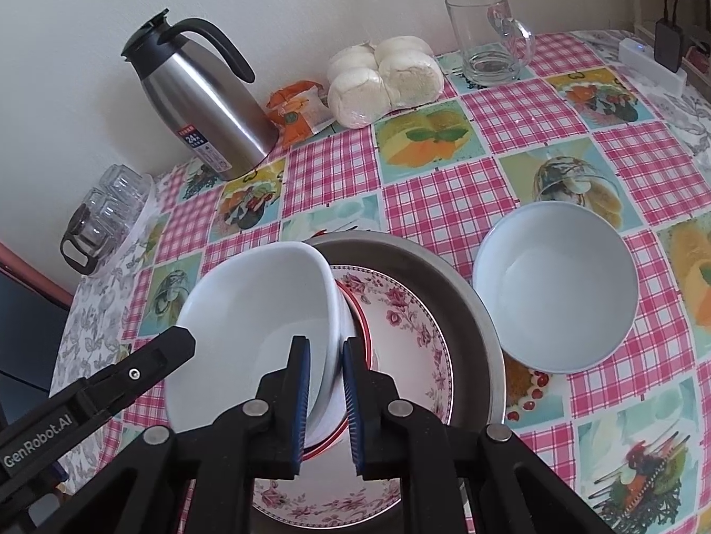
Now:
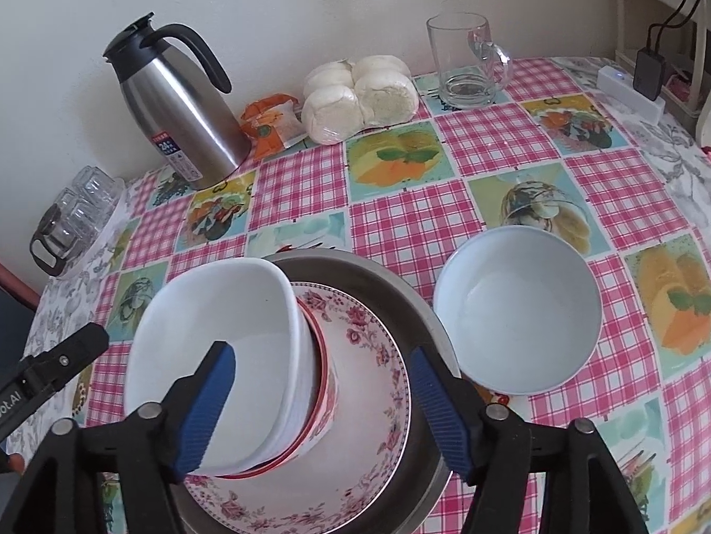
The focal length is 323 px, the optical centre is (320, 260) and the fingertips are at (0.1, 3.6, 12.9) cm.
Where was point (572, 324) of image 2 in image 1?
[610, 300]
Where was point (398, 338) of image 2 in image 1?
[439, 318]
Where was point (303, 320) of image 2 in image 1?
[343, 303]
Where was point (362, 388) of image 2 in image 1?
[404, 369]
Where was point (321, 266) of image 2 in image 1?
[359, 248]
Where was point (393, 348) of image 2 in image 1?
[434, 328]
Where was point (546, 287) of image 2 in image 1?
[582, 263]
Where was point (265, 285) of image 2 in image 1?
[305, 270]
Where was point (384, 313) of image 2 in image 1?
[424, 293]
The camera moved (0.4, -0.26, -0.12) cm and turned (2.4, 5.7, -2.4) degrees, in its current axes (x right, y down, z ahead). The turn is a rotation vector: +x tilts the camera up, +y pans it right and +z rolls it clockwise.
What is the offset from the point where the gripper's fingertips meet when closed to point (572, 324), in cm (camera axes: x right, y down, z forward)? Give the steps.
Same point in image 1: (610, 300)
Lens distortion: too large to triangulate
Depth by eye ≈ 15.9 cm
Right of the camera ≈ 16.4 cm
Down from the camera ≈ 4.1 cm
Offset = (right, down, depth) - fingertips = (16.4, 4.1, 15.9) - (0.1, 3.6, 12.9) = (16.3, 0.5, 3.0) cm
Between the fingers? no
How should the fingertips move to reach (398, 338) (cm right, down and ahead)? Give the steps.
Same point in image 1: (439, 318)
Lens distortion: small
Without the rotation = (439, 318) rotated by (-2.4, -5.7, 2.4) degrees = (402, 334)
Shift in x = 402 - 398 = 4 px, too small to triangulate
Depth by eye ≈ 18.2 cm
Right of the camera ≈ 4.6 cm
Down from the camera ≈ 4.6 cm
Offset = (right, down, depth) - fingertips = (4.6, 4.6, 18.2) - (0.1, 3.6, 12.9) = (4.5, 1.0, 5.3) cm
Between the fingers? no
